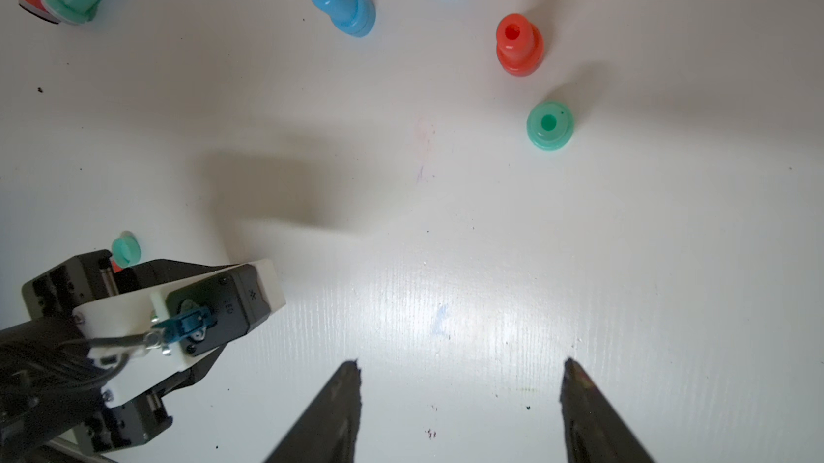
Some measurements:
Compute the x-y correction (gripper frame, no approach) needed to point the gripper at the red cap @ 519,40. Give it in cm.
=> 2.8cm to the right, then 8.0cm up
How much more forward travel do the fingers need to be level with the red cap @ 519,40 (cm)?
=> About 11.6cm
